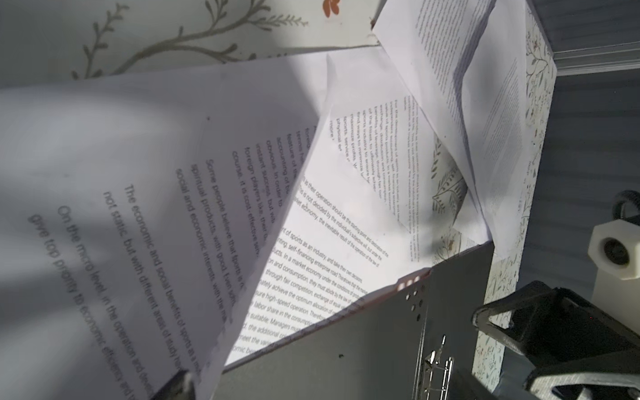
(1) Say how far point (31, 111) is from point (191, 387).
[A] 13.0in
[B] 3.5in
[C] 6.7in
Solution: [B] 3.5in
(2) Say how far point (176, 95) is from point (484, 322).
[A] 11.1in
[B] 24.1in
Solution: [A] 11.1in
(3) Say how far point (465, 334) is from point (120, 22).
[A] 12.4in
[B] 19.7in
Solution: [B] 19.7in
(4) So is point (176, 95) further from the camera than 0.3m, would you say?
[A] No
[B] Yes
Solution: [A] No
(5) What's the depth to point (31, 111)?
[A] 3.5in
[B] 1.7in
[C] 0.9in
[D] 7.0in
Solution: [A] 3.5in
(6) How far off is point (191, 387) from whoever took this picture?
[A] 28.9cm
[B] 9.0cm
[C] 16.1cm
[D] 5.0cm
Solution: [B] 9.0cm
